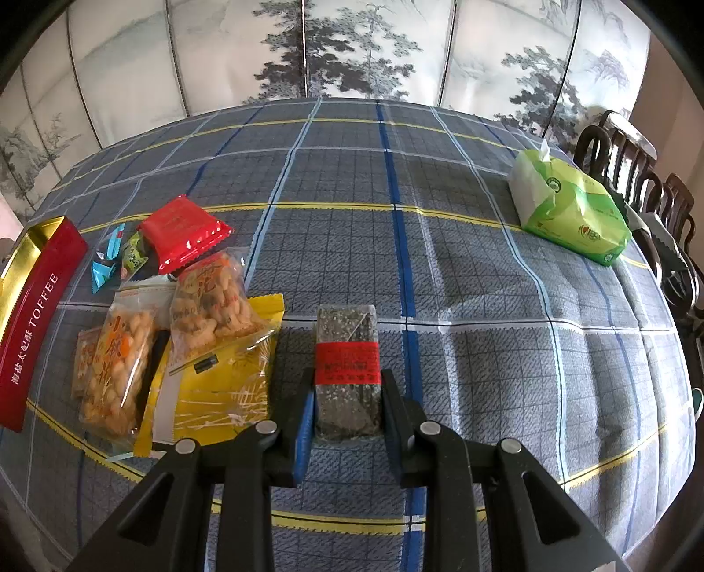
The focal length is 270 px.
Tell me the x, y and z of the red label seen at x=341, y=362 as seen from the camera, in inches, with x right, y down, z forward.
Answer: [-0.1, 0.9, 4.2]
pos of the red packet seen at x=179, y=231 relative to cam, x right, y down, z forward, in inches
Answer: [-5.1, -2.2, 6.9]
